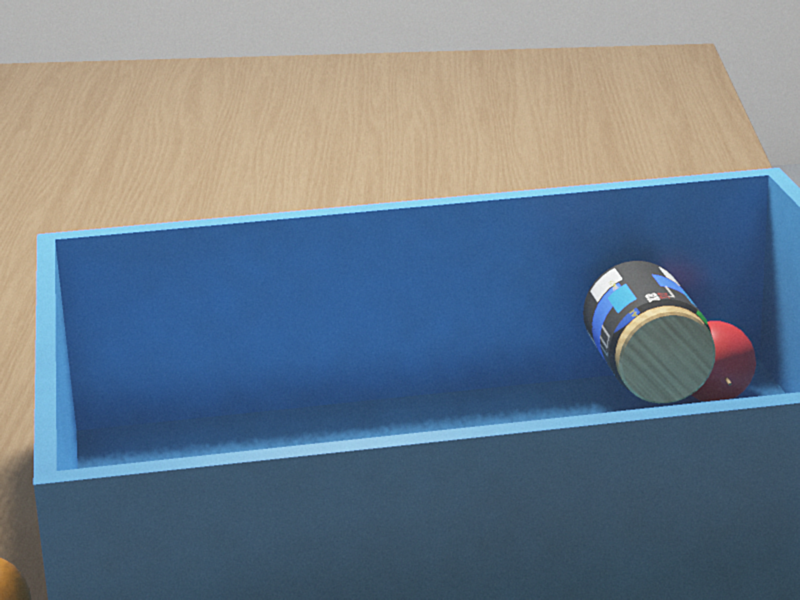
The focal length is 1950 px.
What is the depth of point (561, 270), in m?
1.589
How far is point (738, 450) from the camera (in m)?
1.227
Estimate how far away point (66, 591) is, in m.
1.190
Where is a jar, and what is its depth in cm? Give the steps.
Position in the image: (649, 332)
Opposite edges: (606, 361), (692, 303)
Span in the image = √((692 - 606)² + (361 - 303)²) = 104 px
Physical span ≈ 7.9 cm
Distance = focal length · physical span / span in the image = 1950 · 7.9 / 104 = 148.1 cm
